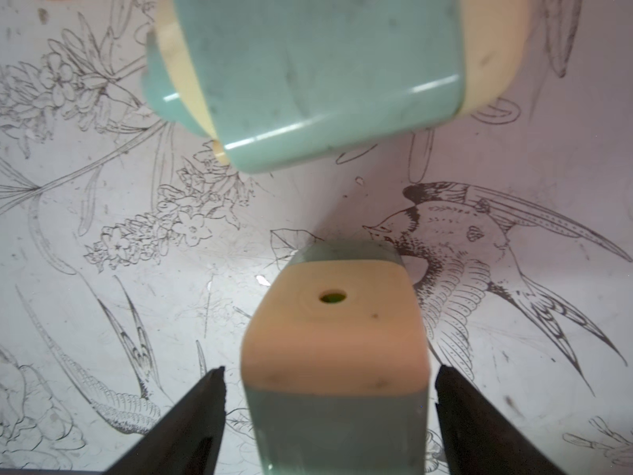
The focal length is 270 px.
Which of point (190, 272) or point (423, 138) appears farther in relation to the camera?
point (190, 272)

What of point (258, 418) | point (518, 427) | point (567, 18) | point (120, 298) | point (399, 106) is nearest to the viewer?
point (399, 106)

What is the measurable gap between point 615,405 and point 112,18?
0.321m

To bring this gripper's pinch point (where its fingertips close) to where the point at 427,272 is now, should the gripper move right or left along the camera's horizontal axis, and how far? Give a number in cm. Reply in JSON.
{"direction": "right", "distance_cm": 5.3}

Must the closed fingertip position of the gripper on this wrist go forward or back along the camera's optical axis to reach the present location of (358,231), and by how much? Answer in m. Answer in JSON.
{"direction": "forward", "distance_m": 0.043}

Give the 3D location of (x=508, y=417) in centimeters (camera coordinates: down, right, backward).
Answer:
(9.8, 11.3, -15.1)

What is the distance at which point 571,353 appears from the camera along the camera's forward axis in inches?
5.29

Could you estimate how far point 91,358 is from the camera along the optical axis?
7.83 inches

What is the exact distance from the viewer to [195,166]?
147 millimetres

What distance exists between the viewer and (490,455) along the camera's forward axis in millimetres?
66

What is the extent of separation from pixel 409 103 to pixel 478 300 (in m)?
0.122

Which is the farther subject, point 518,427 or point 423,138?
point 518,427

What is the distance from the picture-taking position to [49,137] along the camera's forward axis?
158 mm

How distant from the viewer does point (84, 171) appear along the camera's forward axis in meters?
0.160

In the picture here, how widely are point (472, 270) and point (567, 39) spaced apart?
99mm

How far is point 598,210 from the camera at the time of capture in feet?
0.378

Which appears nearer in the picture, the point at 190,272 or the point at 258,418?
the point at 258,418

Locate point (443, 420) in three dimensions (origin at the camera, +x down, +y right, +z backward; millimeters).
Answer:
(62, 46, -95)

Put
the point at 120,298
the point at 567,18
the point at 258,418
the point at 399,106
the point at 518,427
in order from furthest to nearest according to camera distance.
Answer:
1. the point at 120,298
2. the point at 518,427
3. the point at 567,18
4. the point at 258,418
5. the point at 399,106

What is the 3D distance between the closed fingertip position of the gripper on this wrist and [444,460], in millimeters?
132

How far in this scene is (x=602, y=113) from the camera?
0.106m

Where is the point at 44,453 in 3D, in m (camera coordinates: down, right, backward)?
(0.167, -0.226, -0.238)

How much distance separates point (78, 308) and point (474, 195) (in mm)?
251

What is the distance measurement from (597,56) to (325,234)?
0.442 ft

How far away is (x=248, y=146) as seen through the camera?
0.196ft

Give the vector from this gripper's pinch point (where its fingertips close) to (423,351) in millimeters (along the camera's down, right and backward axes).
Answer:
(-22, 22, 27)

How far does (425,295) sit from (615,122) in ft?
0.353
